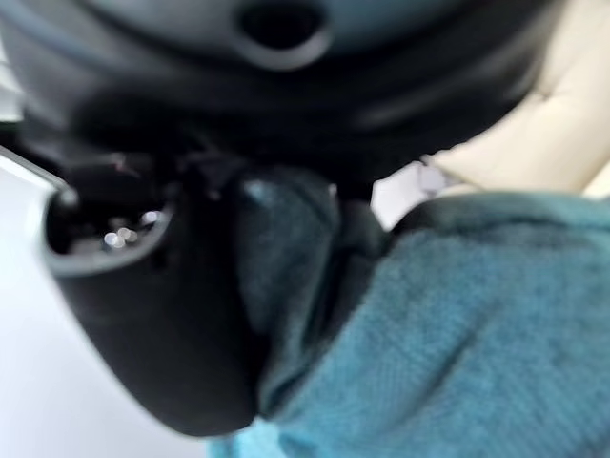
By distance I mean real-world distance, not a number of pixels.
- dist the spot at pixel column 443, row 400 to the spot at pixel column 419, row 304: 2.5 cm
- spatial distance the spot at pixel column 518, row 374 to the spot at pixel column 229, row 322: 7.4 cm
- closer one (the spot at pixel column 518, row 374, the spot at pixel column 198, row 27): the spot at pixel column 198, row 27
